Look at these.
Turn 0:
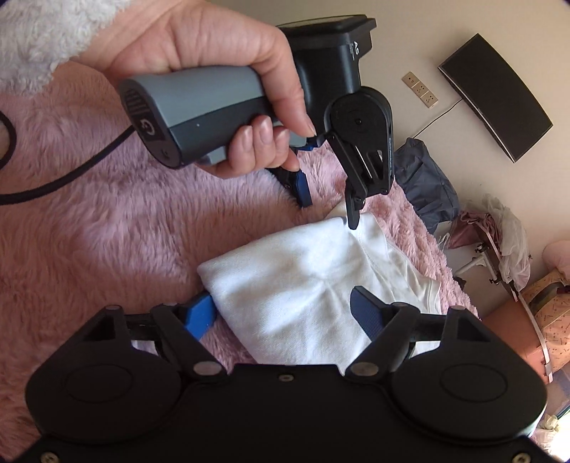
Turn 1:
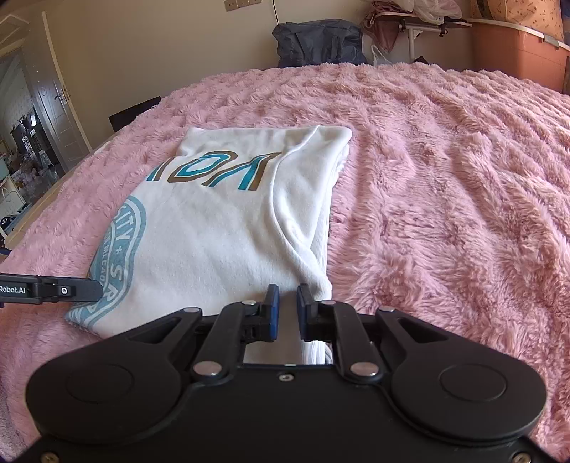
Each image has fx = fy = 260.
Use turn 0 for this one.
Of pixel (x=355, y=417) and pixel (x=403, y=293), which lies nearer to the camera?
pixel (x=355, y=417)
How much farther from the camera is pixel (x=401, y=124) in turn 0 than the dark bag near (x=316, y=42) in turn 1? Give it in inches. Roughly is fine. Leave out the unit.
10
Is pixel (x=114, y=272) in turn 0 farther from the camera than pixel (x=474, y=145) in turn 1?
no
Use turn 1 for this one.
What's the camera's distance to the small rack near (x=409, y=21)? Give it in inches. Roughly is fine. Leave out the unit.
39
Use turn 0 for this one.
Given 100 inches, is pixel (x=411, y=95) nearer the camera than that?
yes
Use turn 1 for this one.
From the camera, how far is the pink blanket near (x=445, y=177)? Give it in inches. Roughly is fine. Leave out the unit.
10
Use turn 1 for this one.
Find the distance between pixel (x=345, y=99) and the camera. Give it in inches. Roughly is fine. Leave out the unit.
17
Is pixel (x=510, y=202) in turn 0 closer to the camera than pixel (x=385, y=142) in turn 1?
no
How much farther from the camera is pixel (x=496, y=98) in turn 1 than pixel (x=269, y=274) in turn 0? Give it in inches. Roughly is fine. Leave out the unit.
9
